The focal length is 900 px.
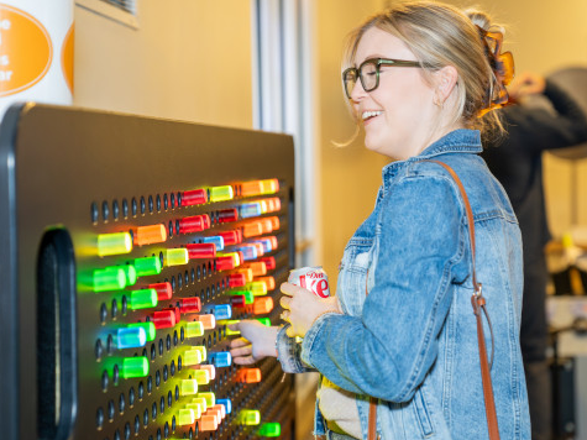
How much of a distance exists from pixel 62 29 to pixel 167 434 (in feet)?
1.77

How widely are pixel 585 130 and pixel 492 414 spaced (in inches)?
111

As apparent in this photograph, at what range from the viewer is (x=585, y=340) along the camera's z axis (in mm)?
4459

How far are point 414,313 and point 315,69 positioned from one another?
368cm

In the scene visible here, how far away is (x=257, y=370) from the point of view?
1688 millimetres

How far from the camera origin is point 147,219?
1.13 metres

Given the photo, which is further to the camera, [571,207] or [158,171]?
[571,207]

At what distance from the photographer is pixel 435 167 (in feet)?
4.47

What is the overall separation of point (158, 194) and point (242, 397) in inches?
23.1

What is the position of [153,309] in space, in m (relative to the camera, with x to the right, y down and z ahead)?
(-0.18, 0.11, 1.15)

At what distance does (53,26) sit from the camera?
101 cm

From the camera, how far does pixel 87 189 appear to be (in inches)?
36.7

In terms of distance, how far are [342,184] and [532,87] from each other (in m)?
1.97

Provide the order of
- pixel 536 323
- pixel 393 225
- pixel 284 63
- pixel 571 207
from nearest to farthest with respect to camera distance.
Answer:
pixel 393 225 < pixel 536 323 < pixel 284 63 < pixel 571 207

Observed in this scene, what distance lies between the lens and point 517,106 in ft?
12.2

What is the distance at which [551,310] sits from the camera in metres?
4.47

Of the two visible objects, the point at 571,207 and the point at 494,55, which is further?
the point at 571,207

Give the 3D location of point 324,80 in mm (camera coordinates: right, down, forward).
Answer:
(177, -796, 5174)

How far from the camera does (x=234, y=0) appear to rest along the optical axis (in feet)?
8.92

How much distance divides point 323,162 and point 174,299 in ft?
12.4

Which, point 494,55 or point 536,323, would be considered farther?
point 536,323

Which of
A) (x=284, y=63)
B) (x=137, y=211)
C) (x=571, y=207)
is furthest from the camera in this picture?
(x=571, y=207)

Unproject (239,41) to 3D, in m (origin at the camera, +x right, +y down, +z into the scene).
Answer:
(-0.17, -0.55, 2.78)
